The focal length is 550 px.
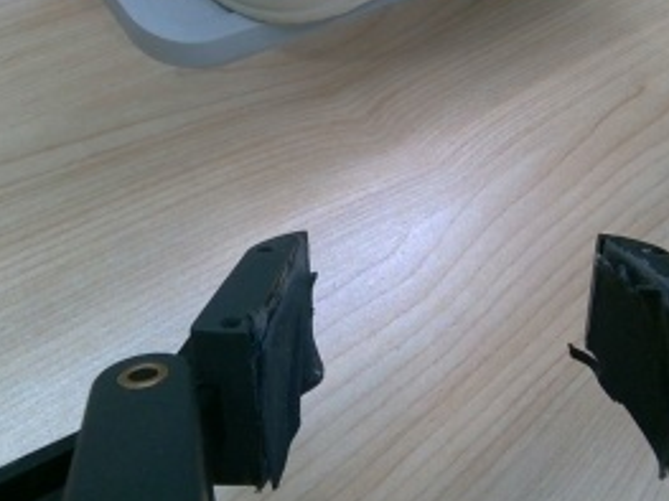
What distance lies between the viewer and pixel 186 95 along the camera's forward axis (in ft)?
0.668

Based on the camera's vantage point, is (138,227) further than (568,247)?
No

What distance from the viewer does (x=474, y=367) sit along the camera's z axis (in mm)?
177

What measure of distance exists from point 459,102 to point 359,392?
0.421 feet

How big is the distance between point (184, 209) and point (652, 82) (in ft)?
0.748

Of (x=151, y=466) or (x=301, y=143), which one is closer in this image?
(x=151, y=466)

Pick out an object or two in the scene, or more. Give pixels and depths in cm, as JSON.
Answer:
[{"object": "rack", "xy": [189, 31], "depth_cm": 20.3}]

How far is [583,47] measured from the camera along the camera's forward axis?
10.17 inches

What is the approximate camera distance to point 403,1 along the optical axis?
0.247m

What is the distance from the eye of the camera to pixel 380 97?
0.721 ft

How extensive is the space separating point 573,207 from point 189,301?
150 millimetres

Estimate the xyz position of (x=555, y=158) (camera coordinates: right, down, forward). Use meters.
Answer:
(0.093, -0.039, 0.224)

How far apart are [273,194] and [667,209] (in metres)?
0.166

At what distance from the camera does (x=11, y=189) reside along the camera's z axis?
17.7 cm

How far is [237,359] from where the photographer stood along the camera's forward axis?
75 millimetres

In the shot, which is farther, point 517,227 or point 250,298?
point 517,227

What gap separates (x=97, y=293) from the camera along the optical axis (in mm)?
168

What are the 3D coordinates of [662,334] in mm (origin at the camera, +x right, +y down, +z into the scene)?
(49, 12, 77)
